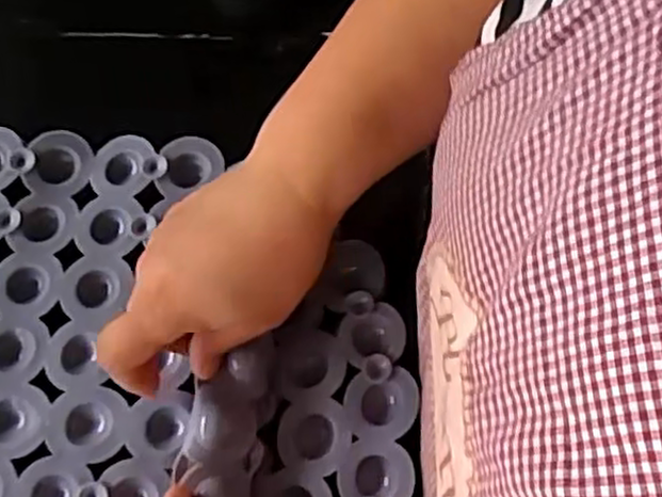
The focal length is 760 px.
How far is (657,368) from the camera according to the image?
6.68 inches

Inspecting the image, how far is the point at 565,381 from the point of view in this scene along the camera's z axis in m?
0.196

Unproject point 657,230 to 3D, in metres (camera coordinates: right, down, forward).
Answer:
(0.080, -0.004, 0.178)

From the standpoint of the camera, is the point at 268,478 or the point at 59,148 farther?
the point at 59,148

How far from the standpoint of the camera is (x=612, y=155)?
7.73 inches

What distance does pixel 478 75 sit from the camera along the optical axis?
0.275 metres

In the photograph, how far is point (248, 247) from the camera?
1.187 feet

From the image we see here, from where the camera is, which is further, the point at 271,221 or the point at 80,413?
the point at 80,413

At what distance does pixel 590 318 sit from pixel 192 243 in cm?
22.3

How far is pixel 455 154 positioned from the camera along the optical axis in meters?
0.273

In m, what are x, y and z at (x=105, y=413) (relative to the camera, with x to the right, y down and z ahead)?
(-0.119, 0.087, 0.432)

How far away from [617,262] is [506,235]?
2.17 inches

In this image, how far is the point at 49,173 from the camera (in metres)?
0.487

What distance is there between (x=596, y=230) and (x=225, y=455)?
264 mm

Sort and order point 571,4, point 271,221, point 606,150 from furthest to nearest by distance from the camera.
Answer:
1. point 271,221
2. point 571,4
3. point 606,150

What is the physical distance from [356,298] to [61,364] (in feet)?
0.545

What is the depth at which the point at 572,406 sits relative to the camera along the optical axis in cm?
19.1

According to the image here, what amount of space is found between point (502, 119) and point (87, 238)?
29.8cm

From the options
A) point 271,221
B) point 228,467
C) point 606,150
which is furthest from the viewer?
point 228,467

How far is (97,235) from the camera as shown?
0.469m

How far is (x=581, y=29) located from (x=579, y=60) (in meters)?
0.010

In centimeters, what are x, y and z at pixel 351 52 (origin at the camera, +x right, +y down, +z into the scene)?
(1.0, -9.5, 36.3)

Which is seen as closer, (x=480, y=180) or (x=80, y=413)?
(x=480, y=180)
